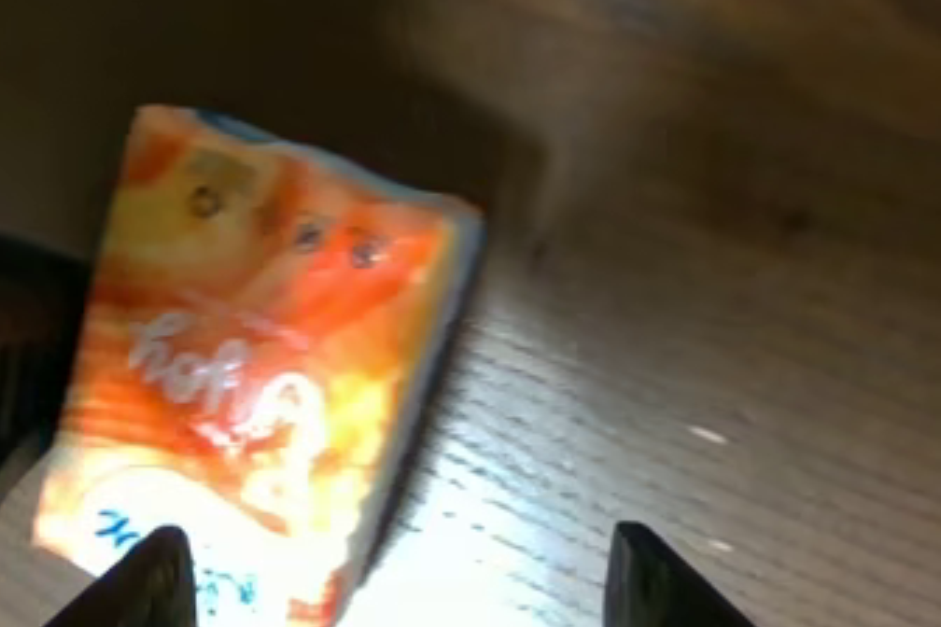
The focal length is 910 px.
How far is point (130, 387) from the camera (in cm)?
13.4
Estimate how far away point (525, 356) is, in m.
0.15
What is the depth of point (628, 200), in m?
0.14
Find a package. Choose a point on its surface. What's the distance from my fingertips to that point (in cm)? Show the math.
Where the fingertips would meet: pixel (387, 609), depth ≈ 9.5 cm
Package: pixel (281, 275), depth ≈ 12.8 cm
Forward = object depth − fingertip depth = 12.8 − 9.5 = 3.3 cm
Right of the fingertips ≈ -1.5 cm
Down from the fingertips ≈ -3.5 cm
Straight-line distance = √(forward² + right² + down²) = √(3.3² + (-1.5)² + (-3.5)²) = 5.0 cm
